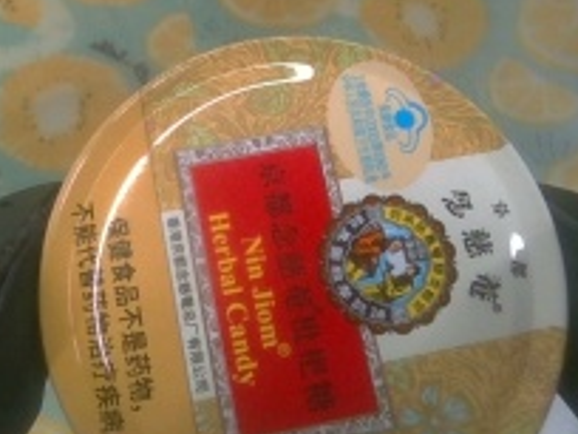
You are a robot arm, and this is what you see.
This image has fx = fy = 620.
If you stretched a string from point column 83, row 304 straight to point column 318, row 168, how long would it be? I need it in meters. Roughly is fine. About 0.03 m apart.
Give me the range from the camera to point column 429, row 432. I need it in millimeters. The camera is 72 mm from point column 429, row 432.
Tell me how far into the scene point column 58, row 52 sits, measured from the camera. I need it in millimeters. Depth: 206 mm.
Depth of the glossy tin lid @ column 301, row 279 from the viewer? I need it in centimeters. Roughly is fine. Looks like 7 cm.
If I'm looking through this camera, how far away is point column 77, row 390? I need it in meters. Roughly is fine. Estimated at 0.07 m.
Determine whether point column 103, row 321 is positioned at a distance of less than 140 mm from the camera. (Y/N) Y.
